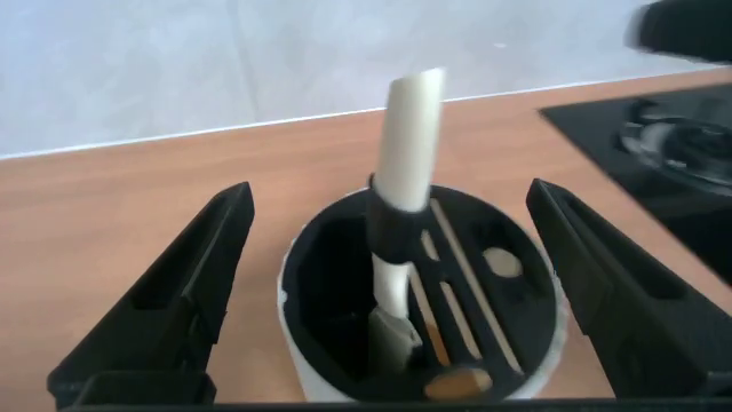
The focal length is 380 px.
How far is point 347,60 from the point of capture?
0.672 meters

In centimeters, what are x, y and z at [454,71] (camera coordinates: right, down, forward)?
(17.9, -27.5, 73.8)

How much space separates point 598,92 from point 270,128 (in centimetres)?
71.5

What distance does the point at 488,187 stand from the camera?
0.563 m

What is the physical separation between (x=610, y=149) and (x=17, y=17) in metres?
0.940

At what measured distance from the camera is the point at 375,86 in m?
0.721

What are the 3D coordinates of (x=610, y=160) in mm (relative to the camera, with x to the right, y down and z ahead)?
(414, -83, 621)

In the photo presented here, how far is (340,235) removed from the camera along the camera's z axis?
8.84 inches

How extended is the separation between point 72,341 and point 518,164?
0.631 m

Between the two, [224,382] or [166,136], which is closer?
[224,382]

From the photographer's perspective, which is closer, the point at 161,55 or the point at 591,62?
the point at 161,55

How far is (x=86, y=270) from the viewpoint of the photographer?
1.414 ft

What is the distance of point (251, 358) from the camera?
36.0cm

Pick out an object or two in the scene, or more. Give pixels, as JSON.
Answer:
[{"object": "cream-handled utensil", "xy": [411, 126]}]

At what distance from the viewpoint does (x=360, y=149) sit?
0.616m

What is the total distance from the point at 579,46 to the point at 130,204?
0.886 meters

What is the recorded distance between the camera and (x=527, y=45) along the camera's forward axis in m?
0.744

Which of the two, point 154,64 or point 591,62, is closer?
point 154,64
